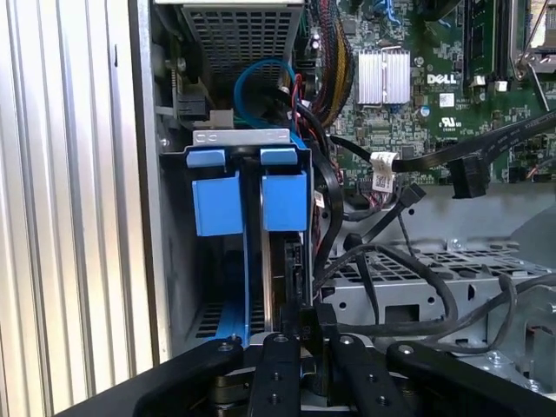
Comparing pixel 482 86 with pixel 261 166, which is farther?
pixel 482 86

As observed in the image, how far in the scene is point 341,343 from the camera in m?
0.113

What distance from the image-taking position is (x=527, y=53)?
297 millimetres

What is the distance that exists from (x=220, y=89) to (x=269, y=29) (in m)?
0.076

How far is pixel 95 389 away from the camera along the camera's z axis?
0.321 m

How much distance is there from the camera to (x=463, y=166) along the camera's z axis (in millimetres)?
116

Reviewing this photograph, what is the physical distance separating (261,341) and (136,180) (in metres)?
0.237

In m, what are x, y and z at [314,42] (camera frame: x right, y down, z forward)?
(0.030, -0.138, 0.277)

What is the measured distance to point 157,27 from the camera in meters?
0.150

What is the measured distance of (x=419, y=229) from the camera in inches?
12.72

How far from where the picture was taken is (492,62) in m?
0.267

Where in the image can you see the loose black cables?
(421, 269)

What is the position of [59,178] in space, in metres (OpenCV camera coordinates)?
(-0.194, -0.030, 0.301)

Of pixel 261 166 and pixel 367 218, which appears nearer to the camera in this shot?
pixel 261 166

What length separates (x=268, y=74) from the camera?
0.224 m

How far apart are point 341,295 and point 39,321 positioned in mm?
278

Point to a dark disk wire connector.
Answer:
(291,270)

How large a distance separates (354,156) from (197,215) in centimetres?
18.1

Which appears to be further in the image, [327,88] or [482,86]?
[482,86]
